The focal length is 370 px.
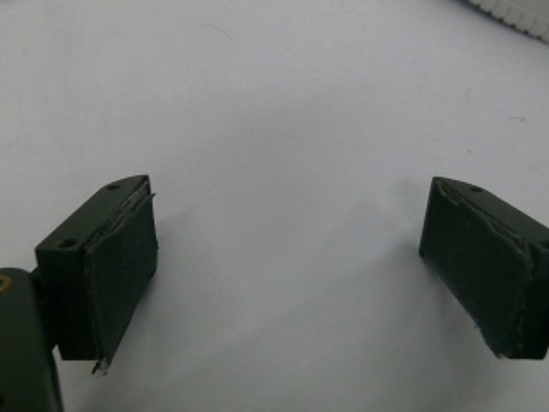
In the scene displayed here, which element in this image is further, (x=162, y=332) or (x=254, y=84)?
(x=254, y=84)

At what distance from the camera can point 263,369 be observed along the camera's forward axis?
0.293ft

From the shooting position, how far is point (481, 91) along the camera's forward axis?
13.8 centimetres

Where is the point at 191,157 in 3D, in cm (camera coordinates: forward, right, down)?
(11.8, -2.7, -1.6)

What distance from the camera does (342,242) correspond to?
106 mm

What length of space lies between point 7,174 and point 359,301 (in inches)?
4.36

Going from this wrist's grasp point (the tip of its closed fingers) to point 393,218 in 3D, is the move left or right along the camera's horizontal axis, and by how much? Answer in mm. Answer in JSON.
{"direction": "right", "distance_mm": 28}

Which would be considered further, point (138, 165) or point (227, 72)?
point (227, 72)

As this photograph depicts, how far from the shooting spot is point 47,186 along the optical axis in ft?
0.36

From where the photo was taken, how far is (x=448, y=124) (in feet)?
0.42

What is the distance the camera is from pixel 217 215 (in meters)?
0.11

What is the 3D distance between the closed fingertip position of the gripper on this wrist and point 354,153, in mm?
31

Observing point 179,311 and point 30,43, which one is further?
point 30,43

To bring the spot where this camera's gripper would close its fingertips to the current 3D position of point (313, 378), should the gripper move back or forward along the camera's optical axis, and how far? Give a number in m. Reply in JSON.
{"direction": "back", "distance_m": 0.024}

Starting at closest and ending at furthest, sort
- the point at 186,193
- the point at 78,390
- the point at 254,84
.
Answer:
the point at 78,390 < the point at 186,193 < the point at 254,84

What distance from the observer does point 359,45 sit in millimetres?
147

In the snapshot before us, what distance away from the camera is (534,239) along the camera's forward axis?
6.4 centimetres

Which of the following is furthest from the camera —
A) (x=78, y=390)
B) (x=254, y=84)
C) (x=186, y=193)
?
(x=254, y=84)

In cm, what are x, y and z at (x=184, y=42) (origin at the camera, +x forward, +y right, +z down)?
(14.3, -3.5, -6.4)

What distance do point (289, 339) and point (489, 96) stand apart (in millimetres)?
114

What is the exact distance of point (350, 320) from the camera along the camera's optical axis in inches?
3.79

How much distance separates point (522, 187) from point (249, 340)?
97mm

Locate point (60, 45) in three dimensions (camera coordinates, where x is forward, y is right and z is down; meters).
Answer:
(0.139, -0.082, -0.062)

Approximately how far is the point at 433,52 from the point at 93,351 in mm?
152

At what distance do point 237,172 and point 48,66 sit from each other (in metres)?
0.09

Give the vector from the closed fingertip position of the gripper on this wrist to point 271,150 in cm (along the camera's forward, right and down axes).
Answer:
(0.8, -0.8, -2.4)

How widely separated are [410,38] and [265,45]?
59 mm
